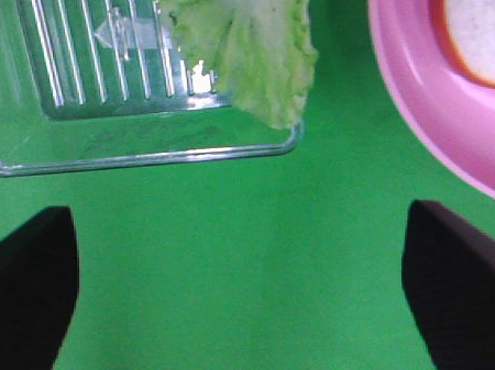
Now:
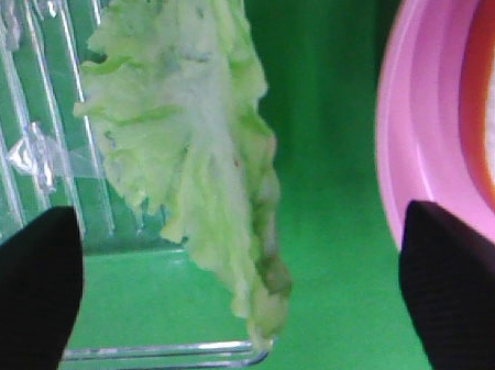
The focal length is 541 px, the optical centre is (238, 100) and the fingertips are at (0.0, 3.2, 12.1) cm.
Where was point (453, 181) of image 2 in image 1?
[424, 47]
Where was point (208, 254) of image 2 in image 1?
[247, 97]
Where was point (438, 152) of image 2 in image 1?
[413, 26]
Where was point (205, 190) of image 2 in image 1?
[246, 48]
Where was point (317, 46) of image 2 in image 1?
out of view
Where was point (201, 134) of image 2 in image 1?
[243, 7]
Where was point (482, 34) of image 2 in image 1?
out of view
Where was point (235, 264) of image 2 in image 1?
[270, 94]
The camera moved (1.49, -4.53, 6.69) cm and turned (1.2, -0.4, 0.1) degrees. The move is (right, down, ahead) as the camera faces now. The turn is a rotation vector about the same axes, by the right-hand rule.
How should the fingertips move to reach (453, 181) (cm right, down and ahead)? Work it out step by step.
Same point in image 1: (424, 47)
Lens distortion: small
Corrected for the turn = (424, 47) rotated by (-1.2, 0.4, -0.1) degrees = (428, 58)
Shift in y = 58 - 181 = -123 px
Pixels from centre = 58 - 100 = -42 px
Depth = (focal length * move down - pixels from centre * move ahead) / shift = (541 * (-4.53) - (-42) * 6.69) / (-123) = (-2450.73 - (-280.98)) / (-123) = -2169.75 / (-123) = 17.6 cm
Right of the camera = (x - centre x) * depth / focal length = (453 - 238) * 17.6 / 541 = 7.0 cm
Down from the camera = (y - centre y) * depth / focal length = (181 - 100) * 17.6 / 541 = 2.6 cm
From the fingertips = (right, down, depth) - fingertips = (7.0, 2.6, 17.6) - (0.0, 3.2, 12.1) = (7.0, -0.6, 5.5) cm
Is that point where the fingertips would close? no
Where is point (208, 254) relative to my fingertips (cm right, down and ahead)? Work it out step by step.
Same point in image 1: (247, 97)
Lens distortion: small
Corrected for the turn = (247, 97) rotated by (-1.2, 0.4, -0.1) degrees = (251, 108)
Shift in y = 108 - 254 = -146 px
Pixels from centre = 108 - 100 = 8 px
Depth = (focal length * move down - pixels from centre * move ahead) / shift = (541 * (-4.53) - 8 * 6.69) / (-146) = (-2450.73 - 53.52) / (-146) = -2504.25 / (-146) = 17.2 cm
Right of the camera = (x - centre x) * depth / focal length = (208 - 238) * 17.2 / 541 = -1.0 cm
Down from the camera = (y - centre y) * depth / focal length = (254 - 100) * 17.2 / 541 = 4.9 cm
From the fingertips = (right, down, depth) - fingertips = (-1.0, 4.9, 17.2) - (0.0, 3.2, 12.1) = (-1.0, 1.7, 5.1) cm
Is that point where the fingertips would close? no
